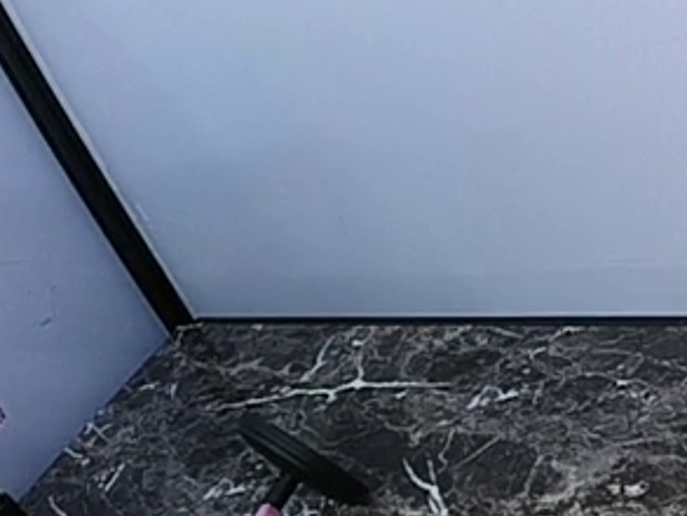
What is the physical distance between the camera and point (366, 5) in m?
0.633

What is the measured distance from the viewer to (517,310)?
74.2 cm

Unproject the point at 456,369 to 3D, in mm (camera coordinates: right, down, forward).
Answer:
(99, 97, 695)

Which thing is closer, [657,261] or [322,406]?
[657,261]

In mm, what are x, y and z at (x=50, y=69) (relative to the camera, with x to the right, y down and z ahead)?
(-351, -231, 910)

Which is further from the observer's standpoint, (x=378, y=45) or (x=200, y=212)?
(x=200, y=212)

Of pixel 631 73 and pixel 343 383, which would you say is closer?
pixel 631 73

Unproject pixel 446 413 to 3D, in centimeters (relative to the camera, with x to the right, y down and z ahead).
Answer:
(8.5, 12.8, 64.9)

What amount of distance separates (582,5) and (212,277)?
593mm

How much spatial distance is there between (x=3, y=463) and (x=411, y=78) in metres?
0.640

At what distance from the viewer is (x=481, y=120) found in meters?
0.641

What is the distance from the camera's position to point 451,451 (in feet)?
1.999

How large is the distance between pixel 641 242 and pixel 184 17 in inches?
18.37

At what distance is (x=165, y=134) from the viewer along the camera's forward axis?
2.846 ft

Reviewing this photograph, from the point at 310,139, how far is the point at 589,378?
340 mm

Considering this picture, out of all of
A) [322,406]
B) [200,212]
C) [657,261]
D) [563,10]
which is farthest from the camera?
[200,212]

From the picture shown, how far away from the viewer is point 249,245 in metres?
0.903

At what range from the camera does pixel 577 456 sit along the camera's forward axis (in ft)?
1.791

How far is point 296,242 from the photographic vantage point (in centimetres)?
85.4

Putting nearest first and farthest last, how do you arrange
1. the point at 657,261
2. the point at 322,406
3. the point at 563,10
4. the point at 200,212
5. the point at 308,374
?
the point at 563,10 < the point at 657,261 < the point at 322,406 < the point at 308,374 < the point at 200,212

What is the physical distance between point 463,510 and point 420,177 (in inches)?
11.79

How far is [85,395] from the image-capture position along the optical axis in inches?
38.23

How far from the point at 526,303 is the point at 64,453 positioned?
548 millimetres
